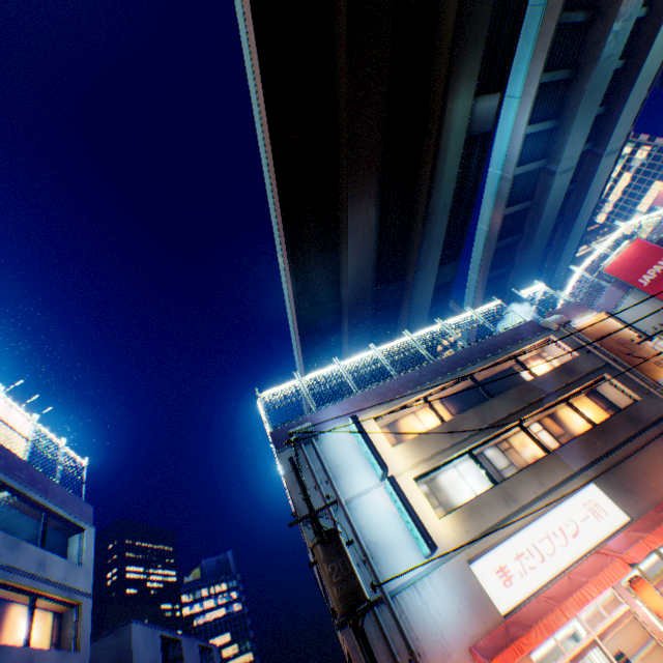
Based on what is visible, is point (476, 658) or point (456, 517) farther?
point (456, 517)

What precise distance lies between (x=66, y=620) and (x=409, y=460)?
1520 cm

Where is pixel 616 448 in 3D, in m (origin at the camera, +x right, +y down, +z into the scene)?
(11.46, 4.68, 13.31)

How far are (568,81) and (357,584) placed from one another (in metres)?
34.1

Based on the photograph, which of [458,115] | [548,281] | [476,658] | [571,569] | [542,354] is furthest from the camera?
[548,281]

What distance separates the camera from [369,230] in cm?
2445

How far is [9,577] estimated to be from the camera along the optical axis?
35.4 feet

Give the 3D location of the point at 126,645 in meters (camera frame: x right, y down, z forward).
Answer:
(-10.54, 16.20, 17.08)

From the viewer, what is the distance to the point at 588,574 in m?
9.87

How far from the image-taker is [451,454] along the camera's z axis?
1339 cm

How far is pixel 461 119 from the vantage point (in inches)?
872

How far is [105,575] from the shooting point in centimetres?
6353

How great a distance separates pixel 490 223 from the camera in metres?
31.8

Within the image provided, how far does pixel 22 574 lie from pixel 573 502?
19.5m

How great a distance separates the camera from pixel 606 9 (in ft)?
70.1

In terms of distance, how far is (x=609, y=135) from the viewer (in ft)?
91.7

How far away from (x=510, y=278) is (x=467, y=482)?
98.5 ft

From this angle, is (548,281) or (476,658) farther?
(548,281)

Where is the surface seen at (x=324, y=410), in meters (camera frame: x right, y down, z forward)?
(-0.31, 3.62, 15.13)

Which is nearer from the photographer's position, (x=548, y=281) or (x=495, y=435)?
(x=495, y=435)

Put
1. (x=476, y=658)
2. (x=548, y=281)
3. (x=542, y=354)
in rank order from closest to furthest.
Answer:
(x=476, y=658) < (x=542, y=354) < (x=548, y=281)

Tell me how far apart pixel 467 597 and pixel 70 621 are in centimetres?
1536

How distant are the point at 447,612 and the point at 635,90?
1475 inches
